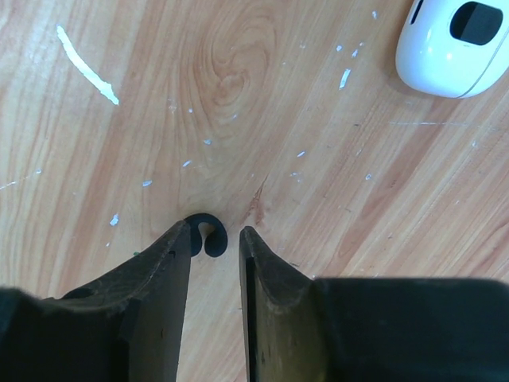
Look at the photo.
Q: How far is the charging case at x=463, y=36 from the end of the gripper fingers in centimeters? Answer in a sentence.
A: The charging case is 12.0 cm away.
